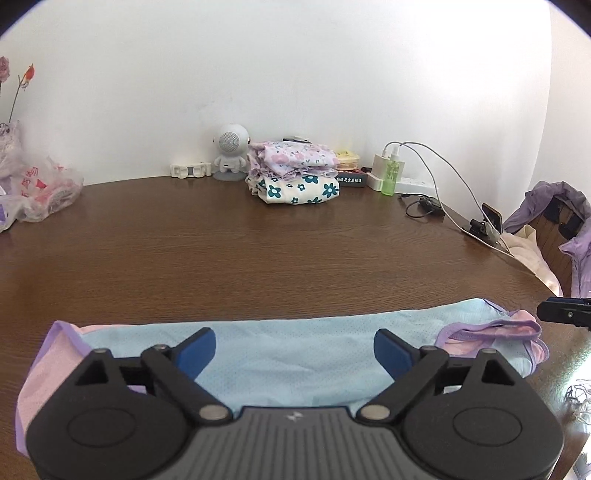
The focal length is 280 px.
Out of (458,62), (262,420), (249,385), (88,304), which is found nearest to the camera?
(262,420)

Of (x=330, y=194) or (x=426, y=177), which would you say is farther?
(x=426, y=177)

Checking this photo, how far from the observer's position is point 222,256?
0.340m

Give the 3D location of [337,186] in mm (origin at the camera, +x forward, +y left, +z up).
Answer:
(516, -81, 158)

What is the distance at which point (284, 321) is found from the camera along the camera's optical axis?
252mm

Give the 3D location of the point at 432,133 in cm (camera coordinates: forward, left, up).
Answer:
(70.9, -42.7, 42.1)

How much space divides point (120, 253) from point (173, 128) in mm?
406

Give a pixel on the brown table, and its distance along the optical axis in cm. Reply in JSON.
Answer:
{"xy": [259, 251], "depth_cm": 35.7}

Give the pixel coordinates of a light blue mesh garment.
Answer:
(296,351)

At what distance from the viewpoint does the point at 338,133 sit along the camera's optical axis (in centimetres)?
66.8

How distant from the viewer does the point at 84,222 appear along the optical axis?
1.256 ft

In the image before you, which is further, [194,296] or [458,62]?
[458,62]

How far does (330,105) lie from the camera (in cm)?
61.9

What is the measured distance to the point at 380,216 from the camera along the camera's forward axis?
0.511m

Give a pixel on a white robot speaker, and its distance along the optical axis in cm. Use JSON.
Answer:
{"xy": [231, 155], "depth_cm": 58.8}

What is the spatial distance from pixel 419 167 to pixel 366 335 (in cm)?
72.3

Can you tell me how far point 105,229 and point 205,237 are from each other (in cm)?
18.1

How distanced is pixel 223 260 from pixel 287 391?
0.195 meters

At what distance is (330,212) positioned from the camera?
0.493m

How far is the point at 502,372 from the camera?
0.069 m
